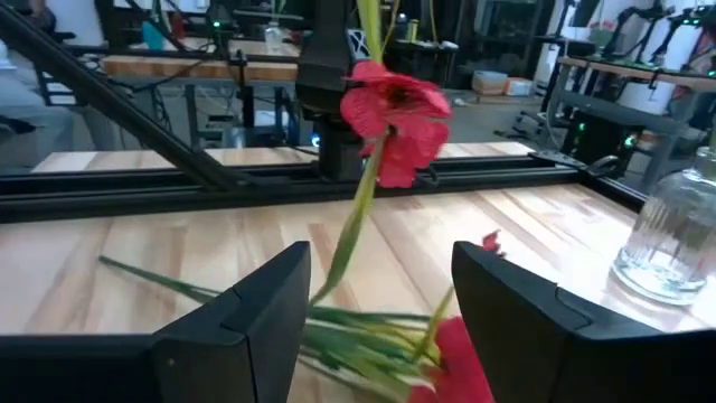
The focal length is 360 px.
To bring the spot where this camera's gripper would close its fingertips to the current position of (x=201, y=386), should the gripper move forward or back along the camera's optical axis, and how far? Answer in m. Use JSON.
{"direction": "back", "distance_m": 0.065}

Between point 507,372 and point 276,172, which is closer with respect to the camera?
point 507,372

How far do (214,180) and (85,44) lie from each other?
1316 millimetres

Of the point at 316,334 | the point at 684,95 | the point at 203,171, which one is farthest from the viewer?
the point at 684,95

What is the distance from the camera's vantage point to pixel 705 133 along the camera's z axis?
2.59 m

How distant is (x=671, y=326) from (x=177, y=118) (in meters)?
2.61

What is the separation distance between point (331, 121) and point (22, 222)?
315 millimetres

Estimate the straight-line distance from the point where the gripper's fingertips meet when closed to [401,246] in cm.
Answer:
24.9

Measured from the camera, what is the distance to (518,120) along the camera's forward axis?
4.10 m

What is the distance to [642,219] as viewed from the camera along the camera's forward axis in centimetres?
32.3

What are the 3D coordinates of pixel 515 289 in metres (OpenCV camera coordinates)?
(0.032, 0.019, 0.074)

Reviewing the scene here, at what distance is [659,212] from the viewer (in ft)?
1.01

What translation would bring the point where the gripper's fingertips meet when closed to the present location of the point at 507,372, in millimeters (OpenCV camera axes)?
(22, 19, -32)

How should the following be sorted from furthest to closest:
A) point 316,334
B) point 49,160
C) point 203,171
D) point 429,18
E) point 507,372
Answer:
point 429,18
point 49,160
point 203,171
point 316,334
point 507,372

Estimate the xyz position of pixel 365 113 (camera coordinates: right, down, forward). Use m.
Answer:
(0.003, -0.028, 0.122)

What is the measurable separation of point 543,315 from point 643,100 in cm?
355.7

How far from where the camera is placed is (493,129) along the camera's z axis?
3.69 metres

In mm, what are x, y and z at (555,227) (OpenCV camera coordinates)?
(229, 35, 413)

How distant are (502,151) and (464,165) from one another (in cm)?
15.4

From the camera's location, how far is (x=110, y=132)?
1387 millimetres

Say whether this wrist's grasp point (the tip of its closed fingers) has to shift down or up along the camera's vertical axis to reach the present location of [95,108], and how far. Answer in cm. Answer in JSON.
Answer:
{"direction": "up", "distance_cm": 9.7}

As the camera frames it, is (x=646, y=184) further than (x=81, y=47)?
Yes

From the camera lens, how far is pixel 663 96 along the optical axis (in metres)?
2.63

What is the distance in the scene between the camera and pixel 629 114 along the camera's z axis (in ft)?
8.51

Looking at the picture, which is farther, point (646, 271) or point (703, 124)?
point (703, 124)

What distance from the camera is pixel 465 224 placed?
403 mm

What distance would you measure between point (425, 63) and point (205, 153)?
4.30 metres
